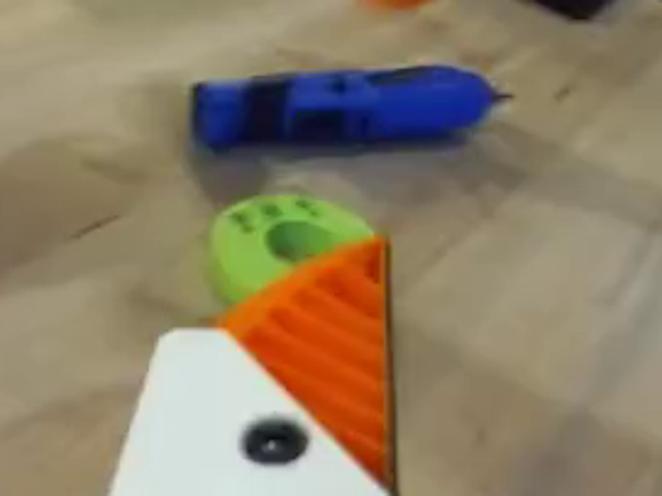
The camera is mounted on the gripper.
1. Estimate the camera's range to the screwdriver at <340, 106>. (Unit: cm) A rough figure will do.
approximately 52cm
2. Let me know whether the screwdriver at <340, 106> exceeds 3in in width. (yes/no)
no
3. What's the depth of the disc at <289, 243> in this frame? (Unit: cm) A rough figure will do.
approximately 44cm
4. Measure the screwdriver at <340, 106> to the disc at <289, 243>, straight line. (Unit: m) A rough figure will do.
approximately 0.11m
